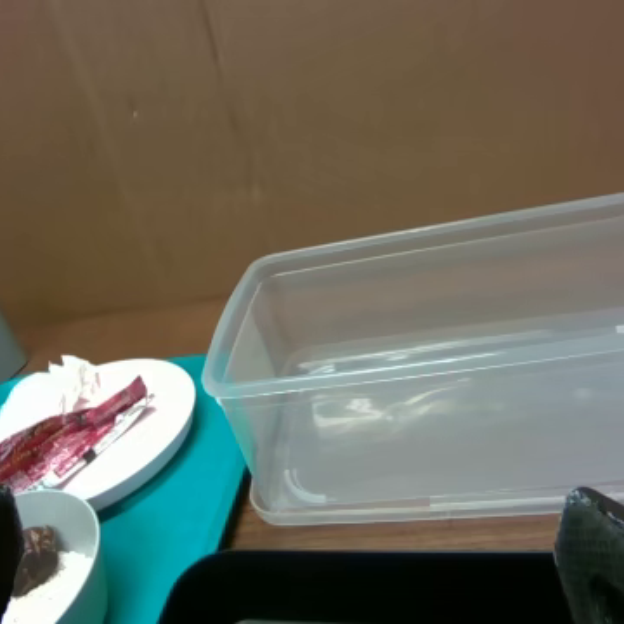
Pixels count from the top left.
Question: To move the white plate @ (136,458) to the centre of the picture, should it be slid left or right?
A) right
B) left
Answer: A

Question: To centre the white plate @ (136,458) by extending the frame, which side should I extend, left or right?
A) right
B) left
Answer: B

